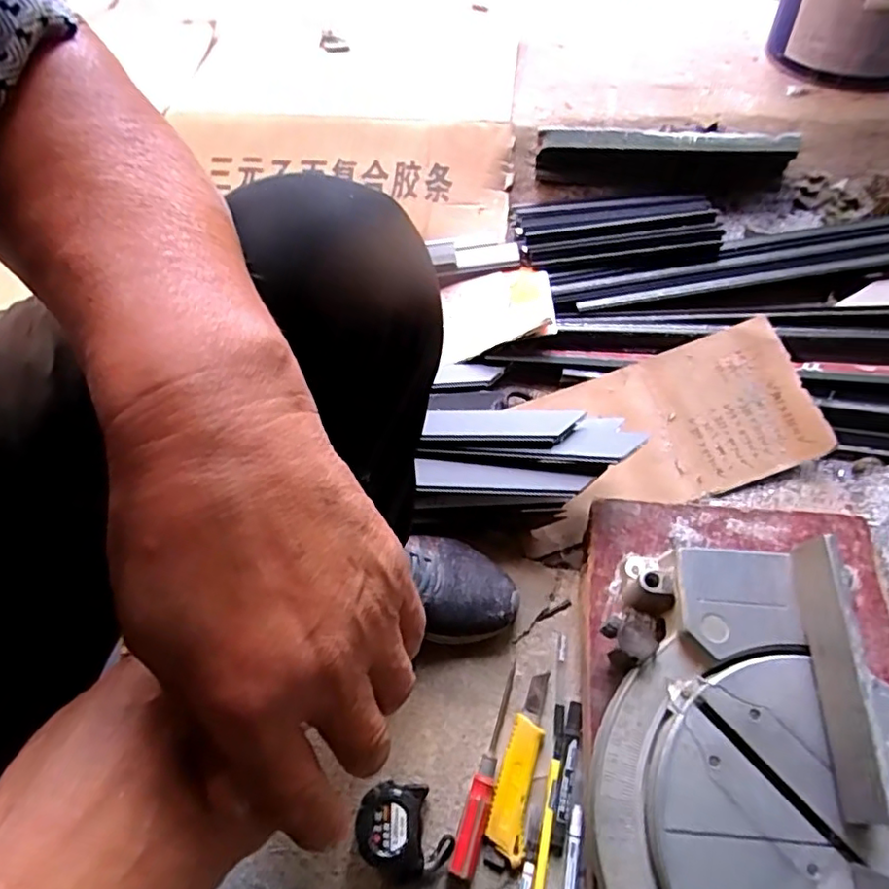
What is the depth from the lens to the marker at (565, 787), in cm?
59.4
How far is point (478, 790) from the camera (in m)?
0.591
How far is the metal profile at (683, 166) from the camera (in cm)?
89.9
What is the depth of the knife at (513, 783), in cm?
60.0
